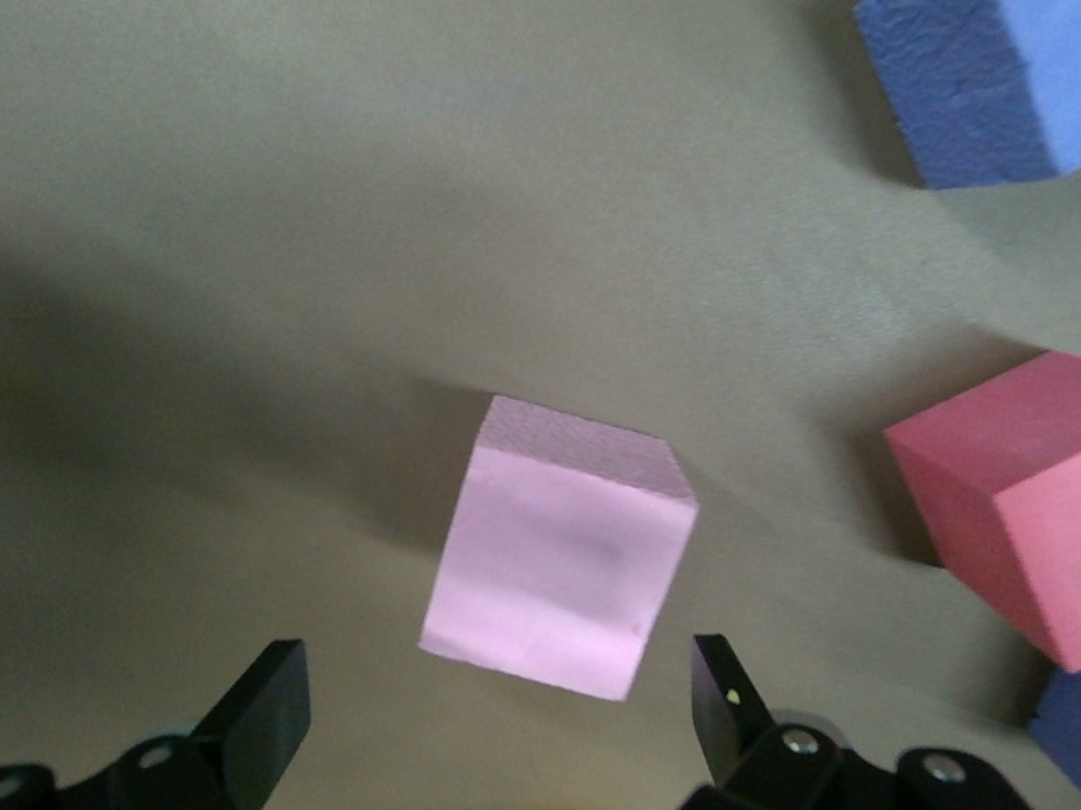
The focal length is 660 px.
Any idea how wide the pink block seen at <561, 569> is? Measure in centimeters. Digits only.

5.9

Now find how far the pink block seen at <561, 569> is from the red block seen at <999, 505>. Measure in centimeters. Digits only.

11.4

